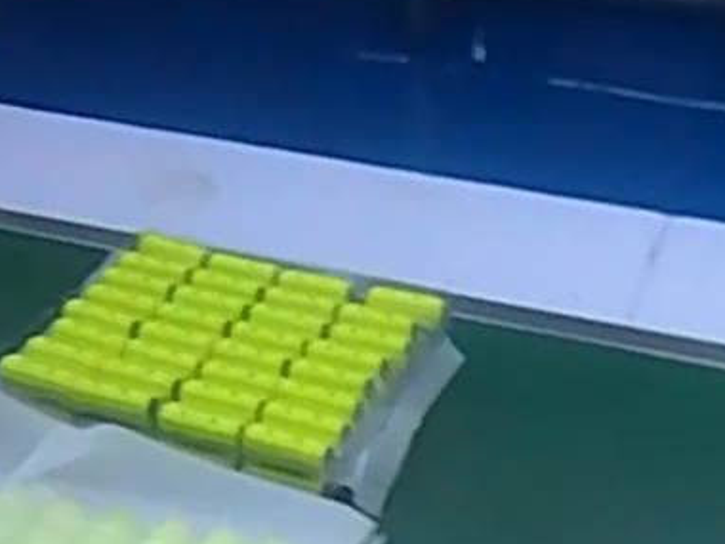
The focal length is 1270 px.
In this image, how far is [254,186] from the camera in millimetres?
1676

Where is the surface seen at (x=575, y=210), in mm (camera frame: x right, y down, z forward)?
(270, -76, 1599)

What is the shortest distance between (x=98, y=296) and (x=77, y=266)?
30.5cm

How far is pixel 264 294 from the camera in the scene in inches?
49.60

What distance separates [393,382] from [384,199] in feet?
1.796

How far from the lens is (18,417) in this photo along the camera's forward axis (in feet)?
2.438

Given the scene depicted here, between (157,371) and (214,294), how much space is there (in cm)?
13.0

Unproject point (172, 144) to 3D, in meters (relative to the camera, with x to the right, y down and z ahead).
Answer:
(-0.244, -0.163, 1.688)

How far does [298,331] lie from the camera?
47.52 inches

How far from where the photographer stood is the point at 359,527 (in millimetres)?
690

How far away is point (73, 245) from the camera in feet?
5.081

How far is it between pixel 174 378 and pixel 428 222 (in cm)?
57.9

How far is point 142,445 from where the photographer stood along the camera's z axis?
0.732 metres

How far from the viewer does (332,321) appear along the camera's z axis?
47.68 inches

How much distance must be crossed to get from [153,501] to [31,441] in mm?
83

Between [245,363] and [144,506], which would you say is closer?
[144,506]

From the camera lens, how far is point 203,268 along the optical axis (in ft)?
4.273

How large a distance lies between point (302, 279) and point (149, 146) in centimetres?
46.5

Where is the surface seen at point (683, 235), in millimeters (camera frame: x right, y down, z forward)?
(386, -43, 1501)
